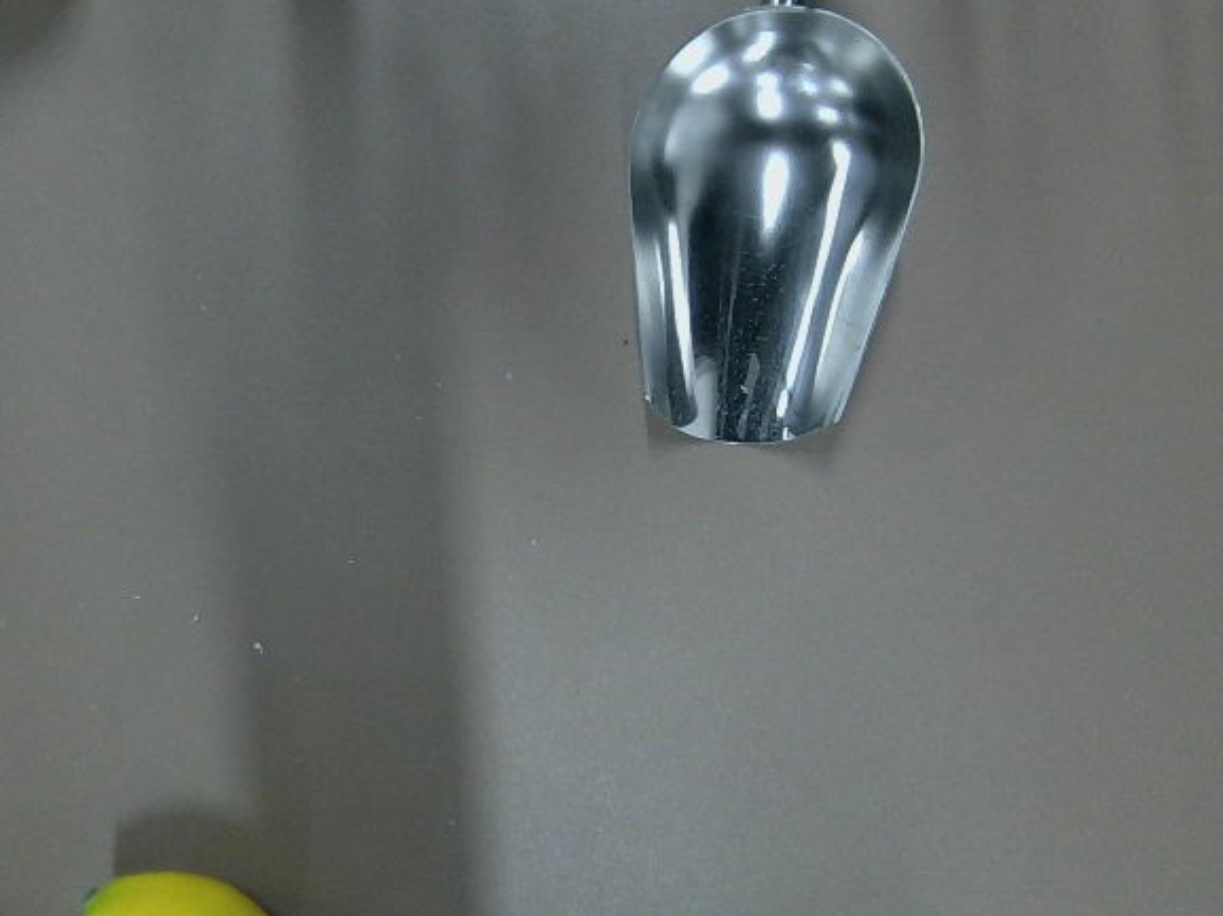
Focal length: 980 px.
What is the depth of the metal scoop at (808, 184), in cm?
31.9
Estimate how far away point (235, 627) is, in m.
0.375
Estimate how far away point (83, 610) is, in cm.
37.9
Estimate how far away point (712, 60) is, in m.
0.320
